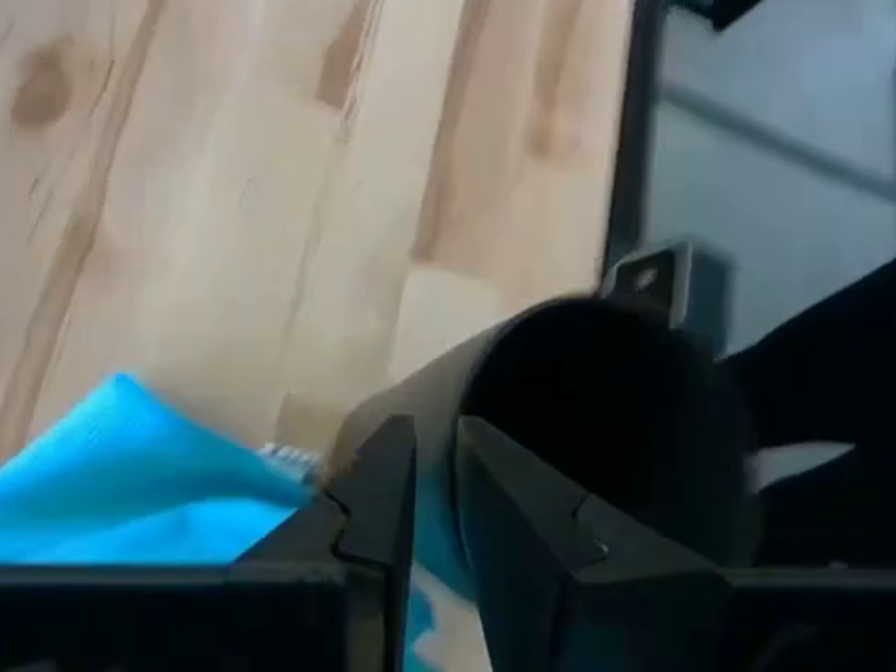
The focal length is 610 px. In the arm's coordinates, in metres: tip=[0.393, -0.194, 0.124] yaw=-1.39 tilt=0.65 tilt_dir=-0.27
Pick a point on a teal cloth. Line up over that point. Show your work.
Teal cloth: at (129, 491)
Spot straight below the gripper: (312, 463)
Gap right in the image ≈ -0.062 m
Gap up in the image ≈ -0.009 m
Image right, in the arm's axes = (cos(yaw), sin(yaw)) = (cos(-1.39), sin(-1.39)) = (0.180, -0.984)
Image up, in the arm's axes = (-sin(yaw), cos(yaw)) = (0.984, 0.180)
Move = gap right × image right + gap up × image up = -0.062 × (0.180, -0.984) + (-0.009) × (0.984, 0.180) = (-0.020, 0.059) m
Target = tip + move = (0.393, -0.194) + (-0.020, 0.059) = (0.373, -0.135) m
Distance to move = √((-0.020)² + 0.059²) = 0.062 m
Lined up already (within 0.02 m)? 0.062 ≥ 0.02, so no
